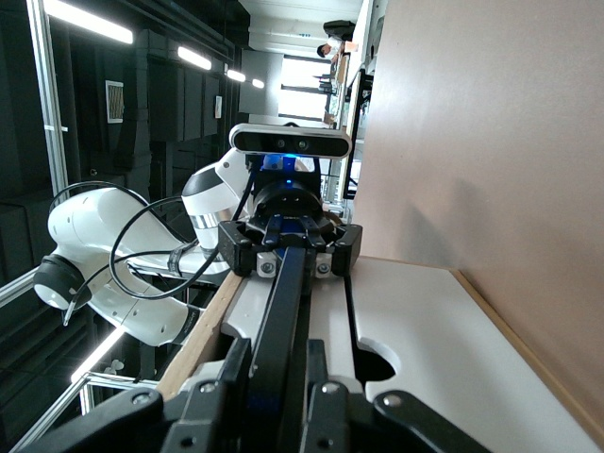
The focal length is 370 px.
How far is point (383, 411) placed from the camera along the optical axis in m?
0.105

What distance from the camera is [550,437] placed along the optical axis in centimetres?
15.6

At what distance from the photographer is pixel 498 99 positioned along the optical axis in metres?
0.325

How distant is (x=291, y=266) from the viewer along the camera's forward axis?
21.4cm

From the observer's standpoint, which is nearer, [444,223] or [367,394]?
[367,394]

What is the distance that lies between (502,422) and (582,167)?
0.493ft

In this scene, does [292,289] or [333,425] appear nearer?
[333,425]

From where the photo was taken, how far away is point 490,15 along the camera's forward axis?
0.365 m

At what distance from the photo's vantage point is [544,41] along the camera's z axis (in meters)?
0.266

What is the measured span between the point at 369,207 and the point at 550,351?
791 millimetres

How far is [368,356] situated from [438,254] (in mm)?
253

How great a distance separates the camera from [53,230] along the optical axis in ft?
1.932

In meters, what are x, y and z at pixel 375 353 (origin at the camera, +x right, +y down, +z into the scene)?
(0.041, 0.072, 0.209)

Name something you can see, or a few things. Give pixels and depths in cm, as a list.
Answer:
- handle (288, 283): 19.2 cm

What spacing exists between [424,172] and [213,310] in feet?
1.321

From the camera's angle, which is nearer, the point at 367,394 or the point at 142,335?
the point at 367,394

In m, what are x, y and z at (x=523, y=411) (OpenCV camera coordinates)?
(0.103, 0.086, 0.169)

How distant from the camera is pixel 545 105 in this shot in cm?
25.4
